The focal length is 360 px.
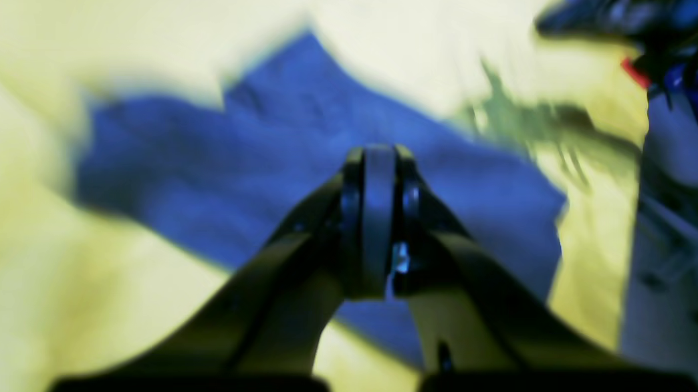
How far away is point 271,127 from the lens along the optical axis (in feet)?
0.774

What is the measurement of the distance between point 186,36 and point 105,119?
75 mm

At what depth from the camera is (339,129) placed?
9.98 inches

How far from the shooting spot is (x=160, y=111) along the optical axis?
214 millimetres

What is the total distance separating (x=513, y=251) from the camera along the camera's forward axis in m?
0.277

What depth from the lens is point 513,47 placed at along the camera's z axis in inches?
15.06

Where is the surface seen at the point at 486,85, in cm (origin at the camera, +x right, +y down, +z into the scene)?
(13.3, -10.6, 34.0)

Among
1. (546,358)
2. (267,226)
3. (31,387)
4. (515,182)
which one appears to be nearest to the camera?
(546,358)

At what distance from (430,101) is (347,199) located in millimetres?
231

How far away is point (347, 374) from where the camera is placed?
0.199 metres

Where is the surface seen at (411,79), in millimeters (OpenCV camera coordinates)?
(53, -98, 300)

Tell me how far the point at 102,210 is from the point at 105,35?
0.108m

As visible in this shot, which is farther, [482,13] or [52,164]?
[482,13]

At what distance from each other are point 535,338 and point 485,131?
0.293 metres

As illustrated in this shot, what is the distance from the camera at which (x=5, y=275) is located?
16.3cm

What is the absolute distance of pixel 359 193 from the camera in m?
0.096

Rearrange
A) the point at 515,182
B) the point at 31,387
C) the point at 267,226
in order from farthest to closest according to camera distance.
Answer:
the point at 515,182 > the point at 267,226 > the point at 31,387

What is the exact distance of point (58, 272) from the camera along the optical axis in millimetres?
171

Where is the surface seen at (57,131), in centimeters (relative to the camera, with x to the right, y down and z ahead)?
(-14.7, -3.3, 19.2)

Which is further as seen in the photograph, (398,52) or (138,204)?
(398,52)

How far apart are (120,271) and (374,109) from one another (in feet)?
0.611

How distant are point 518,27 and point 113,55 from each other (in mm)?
395
